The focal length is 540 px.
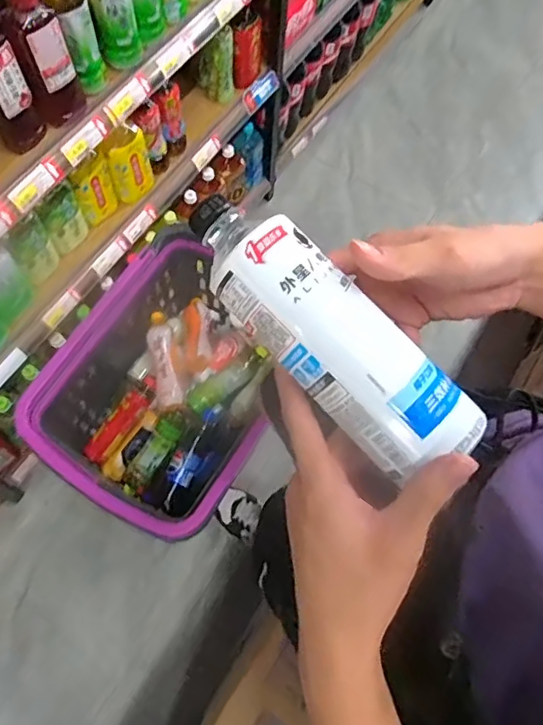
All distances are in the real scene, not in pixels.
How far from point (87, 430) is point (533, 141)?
1784mm

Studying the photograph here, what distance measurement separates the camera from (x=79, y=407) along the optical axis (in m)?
1.171

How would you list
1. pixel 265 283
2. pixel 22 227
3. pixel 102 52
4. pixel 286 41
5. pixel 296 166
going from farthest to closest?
pixel 296 166, pixel 286 41, pixel 22 227, pixel 102 52, pixel 265 283

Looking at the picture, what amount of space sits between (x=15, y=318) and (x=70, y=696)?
882 millimetres

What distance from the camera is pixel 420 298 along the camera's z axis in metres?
0.384

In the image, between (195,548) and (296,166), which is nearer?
(195,548)

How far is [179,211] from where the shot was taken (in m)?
1.393

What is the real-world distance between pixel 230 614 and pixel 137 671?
0.252m

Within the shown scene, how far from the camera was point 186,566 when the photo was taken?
4.648 feet

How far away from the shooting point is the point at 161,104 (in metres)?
1.066

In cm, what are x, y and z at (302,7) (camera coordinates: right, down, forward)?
(7.6, -87.4, 129.1)

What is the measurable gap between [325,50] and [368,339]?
161.5 centimetres

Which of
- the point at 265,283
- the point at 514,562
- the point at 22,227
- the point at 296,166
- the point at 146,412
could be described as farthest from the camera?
the point at 296,166

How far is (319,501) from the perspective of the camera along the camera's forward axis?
0.321m

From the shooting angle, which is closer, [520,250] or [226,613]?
[520,250]

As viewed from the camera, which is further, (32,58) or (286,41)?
(286,41)

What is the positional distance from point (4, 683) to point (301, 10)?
1739mm

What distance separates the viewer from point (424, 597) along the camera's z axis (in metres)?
0.371

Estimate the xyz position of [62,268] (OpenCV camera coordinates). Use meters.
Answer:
(-0.442, -0.200, 1.102)

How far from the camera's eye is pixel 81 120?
847 mm

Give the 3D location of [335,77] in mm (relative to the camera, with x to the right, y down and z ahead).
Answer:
(210, -941, 1756)

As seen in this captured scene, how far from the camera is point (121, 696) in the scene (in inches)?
49.96

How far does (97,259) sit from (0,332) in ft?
0.809
